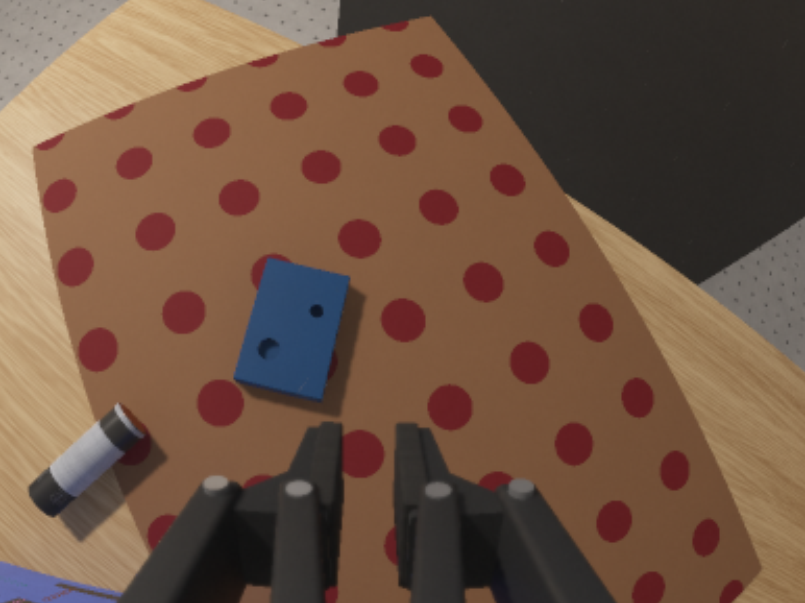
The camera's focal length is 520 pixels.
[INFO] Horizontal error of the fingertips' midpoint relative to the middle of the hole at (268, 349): 69 millimeters
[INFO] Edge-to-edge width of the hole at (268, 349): 11 millimeters
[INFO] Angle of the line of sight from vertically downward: 22 degrees
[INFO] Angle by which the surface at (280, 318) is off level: 0 degrees
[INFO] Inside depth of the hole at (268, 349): 5 millimeters
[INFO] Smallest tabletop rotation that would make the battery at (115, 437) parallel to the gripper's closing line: 46 degrees
